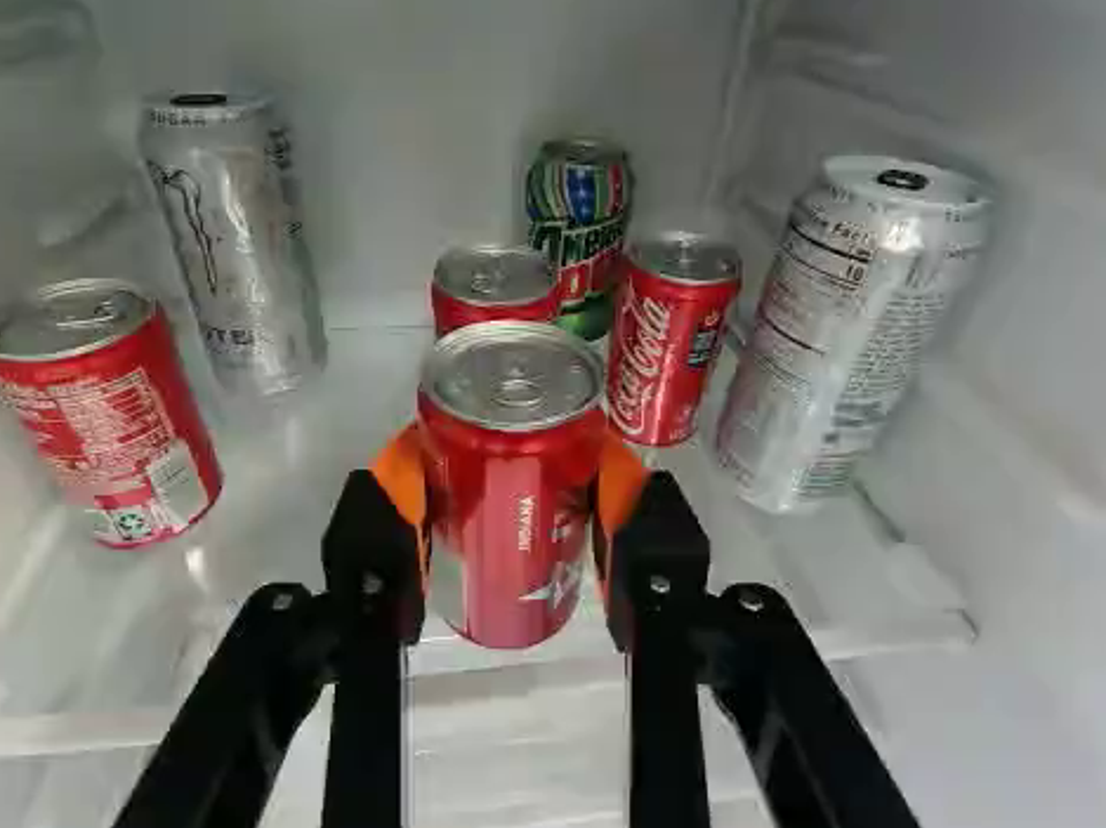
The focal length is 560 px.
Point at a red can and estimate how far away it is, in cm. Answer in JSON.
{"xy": [79, 357], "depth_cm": 19.0}
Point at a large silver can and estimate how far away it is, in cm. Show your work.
Pixel: (215, 147)
Opposite edges: (178, 258), (299, 217)
Size in the image = √((299 − 178)² + (258 − 217)²) = 128 px
Actual size ≈ 5.9 cm
Distance from the camera = focal length × actual size / size in the image = 560 × 5.9 / 128 = 25.8 cm
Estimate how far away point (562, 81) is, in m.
0.343
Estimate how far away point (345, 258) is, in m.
0.382
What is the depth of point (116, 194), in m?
0.312
